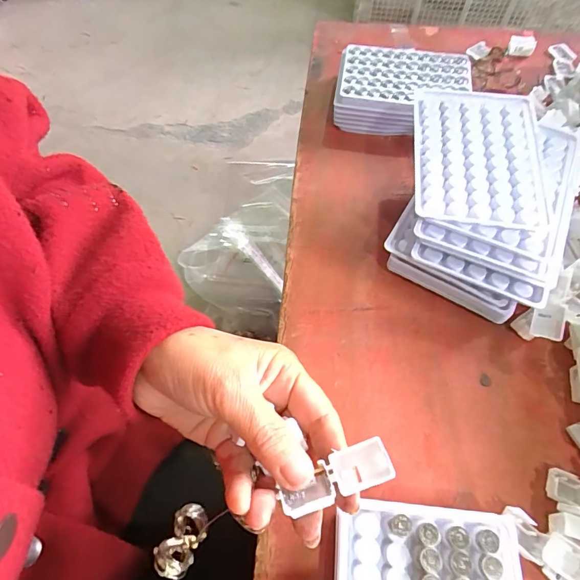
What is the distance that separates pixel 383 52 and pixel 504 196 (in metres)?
0.211

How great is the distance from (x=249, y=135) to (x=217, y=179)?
19.6 centimetres

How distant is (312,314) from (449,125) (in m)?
0.182

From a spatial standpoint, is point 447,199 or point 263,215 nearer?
point 447,199

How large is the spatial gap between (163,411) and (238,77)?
119.2 centimetres

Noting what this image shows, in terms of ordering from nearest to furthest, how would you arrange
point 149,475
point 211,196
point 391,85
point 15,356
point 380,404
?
point 15,356, point 380,404, point 149,475, point 391,85, point 211,196

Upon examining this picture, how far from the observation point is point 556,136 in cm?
31.5

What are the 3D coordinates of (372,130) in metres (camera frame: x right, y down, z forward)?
(0.080, -0.155, 0.392)

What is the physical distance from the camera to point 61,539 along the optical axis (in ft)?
0.939

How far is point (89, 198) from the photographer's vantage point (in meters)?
0.274

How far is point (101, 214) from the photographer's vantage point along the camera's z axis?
0.897 ft

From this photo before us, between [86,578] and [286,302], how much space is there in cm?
23.6

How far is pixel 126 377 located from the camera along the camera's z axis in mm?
211

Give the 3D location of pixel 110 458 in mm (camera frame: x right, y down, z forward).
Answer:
(-148, 139, 332)

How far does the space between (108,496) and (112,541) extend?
0.043m

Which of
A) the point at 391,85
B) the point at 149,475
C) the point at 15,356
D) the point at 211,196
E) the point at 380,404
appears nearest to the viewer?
the point at 15,356

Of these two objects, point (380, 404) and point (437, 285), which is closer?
point (380, 404)

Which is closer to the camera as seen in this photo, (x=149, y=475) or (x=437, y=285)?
(x=437, y=285)

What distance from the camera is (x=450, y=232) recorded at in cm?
28.3

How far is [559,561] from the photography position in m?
0.218

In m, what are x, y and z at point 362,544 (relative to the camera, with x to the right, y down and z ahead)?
(0.039, 0.138, 0.218)

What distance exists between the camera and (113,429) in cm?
32.3

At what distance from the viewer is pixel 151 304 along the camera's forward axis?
226 millimetres
